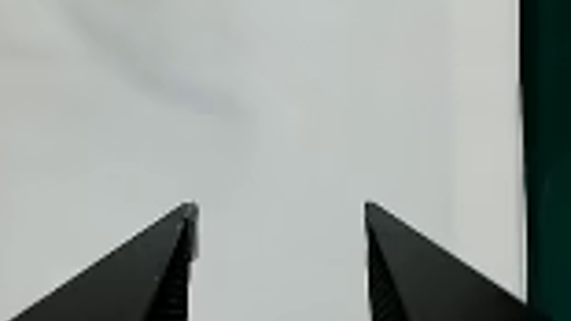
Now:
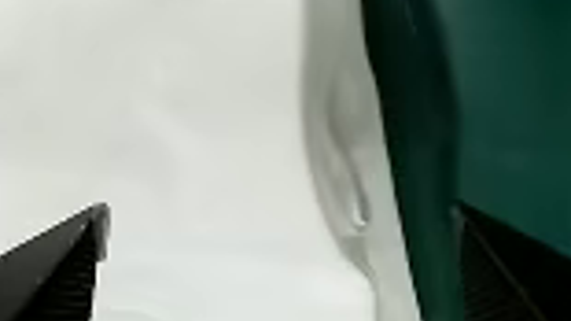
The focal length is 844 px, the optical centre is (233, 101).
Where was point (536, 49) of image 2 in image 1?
out of view
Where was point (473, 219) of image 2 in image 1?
on the gripper
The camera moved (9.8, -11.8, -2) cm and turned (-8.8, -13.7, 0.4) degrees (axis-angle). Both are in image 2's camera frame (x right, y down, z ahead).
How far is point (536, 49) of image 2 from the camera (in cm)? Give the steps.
Match in image 1: out of view, so can't triangulate
Estimated depth ≈ 20.1 cm
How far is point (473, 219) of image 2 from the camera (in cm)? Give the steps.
Match in image 1: it moves with the camera, so can't triangulate
Estimated depth ≈ 17.3 cm
